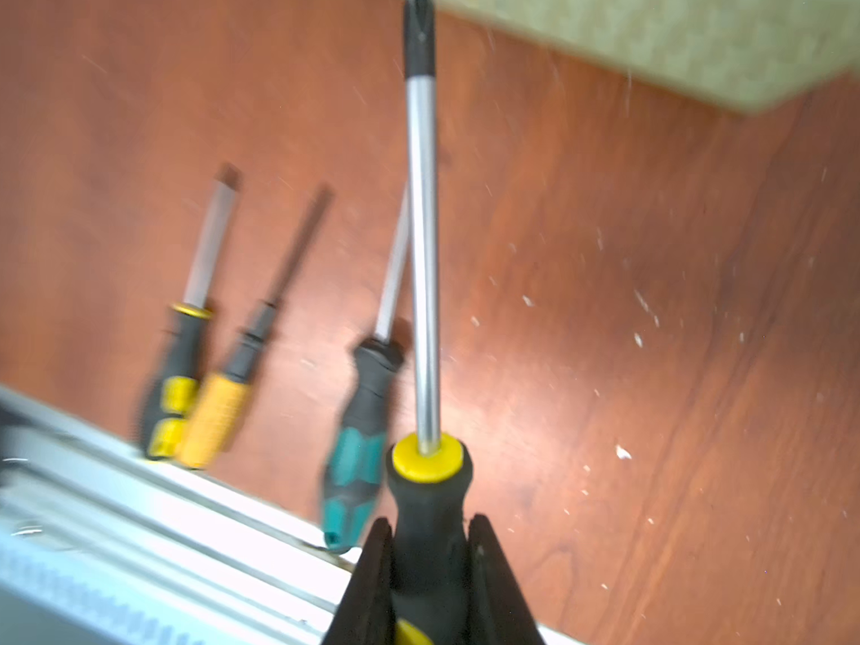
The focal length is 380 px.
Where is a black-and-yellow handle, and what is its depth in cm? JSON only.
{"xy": [175, 384], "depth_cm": 20.9}
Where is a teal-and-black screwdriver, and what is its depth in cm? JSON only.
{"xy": [351, 472], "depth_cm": 19.3}
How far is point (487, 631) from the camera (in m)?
0.07
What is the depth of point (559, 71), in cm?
18.1
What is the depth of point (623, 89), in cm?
17.9
